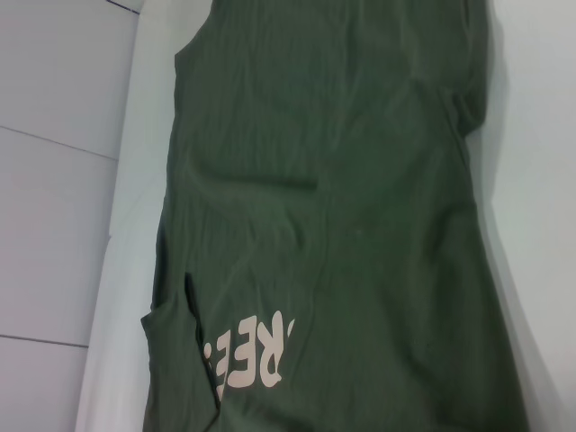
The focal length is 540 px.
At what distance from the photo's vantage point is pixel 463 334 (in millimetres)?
245

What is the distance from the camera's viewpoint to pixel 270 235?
42.7cm

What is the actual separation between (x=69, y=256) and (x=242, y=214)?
2.161 ft

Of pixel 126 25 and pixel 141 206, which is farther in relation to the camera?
pixel 126 25

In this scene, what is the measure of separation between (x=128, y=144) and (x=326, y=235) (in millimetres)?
810

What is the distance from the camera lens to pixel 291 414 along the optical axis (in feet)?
1.13

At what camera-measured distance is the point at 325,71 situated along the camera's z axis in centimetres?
41.4

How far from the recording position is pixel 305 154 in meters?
0.41

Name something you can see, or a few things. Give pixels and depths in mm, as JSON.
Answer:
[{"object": "shirt", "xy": [333, 208], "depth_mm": 355}]

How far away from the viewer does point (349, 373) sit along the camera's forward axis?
30.2 cm

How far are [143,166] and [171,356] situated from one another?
1.450 feet

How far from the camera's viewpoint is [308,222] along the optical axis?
380mm

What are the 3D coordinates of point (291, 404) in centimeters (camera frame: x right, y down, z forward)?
(-0.1, 11.8, 34.8)

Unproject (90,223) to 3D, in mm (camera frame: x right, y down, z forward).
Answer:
(-393, 10, 1066)

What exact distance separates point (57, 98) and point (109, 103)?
104 mm

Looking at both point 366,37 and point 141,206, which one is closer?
point 366,37

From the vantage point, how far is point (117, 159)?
1149 mm

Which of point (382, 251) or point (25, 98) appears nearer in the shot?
point (382, 251)
